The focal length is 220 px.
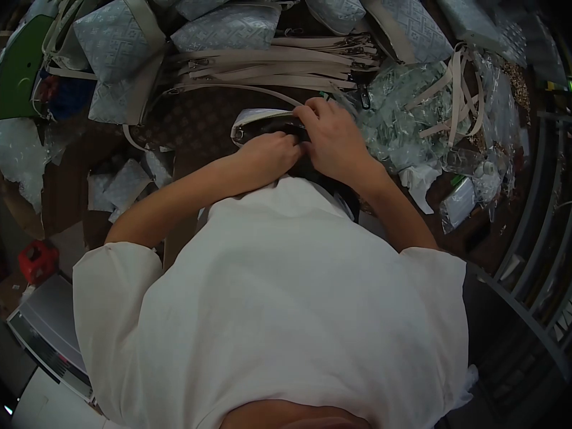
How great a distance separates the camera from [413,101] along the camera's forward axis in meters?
0.405

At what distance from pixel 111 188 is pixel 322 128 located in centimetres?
93.8

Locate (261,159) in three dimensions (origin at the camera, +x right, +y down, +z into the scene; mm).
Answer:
(-30, -67, 260)

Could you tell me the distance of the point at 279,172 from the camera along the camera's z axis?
0.275m

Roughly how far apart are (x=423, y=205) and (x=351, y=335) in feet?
1.728

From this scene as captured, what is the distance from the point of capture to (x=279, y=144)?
271mm

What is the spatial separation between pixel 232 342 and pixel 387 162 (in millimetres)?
507

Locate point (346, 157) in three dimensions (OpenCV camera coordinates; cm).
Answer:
(7.4, -6.8, 25.3)

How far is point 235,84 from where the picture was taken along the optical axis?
16.26 inches

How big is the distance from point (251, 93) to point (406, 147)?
1.229 ft

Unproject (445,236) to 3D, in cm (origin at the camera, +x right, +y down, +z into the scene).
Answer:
(52.2, 7.2, 57.3)

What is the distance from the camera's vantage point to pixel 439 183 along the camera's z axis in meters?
0.508

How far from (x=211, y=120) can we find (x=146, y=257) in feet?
1.149

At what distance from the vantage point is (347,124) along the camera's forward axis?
10.43 inches

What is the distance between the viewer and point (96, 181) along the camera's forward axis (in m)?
0.724

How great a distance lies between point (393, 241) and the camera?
280 millimetres

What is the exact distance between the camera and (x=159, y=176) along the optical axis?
2.843 feet

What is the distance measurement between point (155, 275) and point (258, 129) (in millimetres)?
250
